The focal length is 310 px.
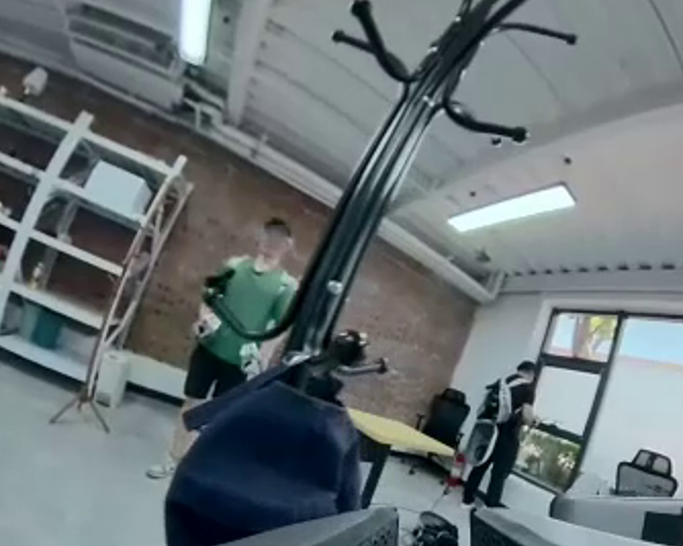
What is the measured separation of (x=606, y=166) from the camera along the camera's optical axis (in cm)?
167.3

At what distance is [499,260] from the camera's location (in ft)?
11.976

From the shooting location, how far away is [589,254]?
253.3 cm

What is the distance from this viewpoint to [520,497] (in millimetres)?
2177

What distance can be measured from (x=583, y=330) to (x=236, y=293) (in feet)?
11.515

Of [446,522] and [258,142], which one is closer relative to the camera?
[446,522]

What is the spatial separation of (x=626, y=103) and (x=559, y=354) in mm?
2813

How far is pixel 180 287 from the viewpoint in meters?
3.057

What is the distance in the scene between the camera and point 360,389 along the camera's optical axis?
138.63 inches

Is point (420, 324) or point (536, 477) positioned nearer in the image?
point (536, 477)

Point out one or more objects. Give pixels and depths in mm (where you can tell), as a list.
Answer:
- cap [258, 467]
- rack [387, 168]: 335 mm

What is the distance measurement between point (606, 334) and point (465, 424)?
206.5 cm

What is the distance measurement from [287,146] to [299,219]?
83.5 centimetres

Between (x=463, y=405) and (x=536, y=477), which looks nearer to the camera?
(x=536, y=477)

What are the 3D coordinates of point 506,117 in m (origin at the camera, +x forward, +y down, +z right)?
(1.901, -1.116, 1.026)

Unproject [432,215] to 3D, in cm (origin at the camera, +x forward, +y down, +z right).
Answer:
(352.1, -68.3, 100.5)

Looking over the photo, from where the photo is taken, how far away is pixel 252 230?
3.341 metres

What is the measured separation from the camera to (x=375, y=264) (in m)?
3.767
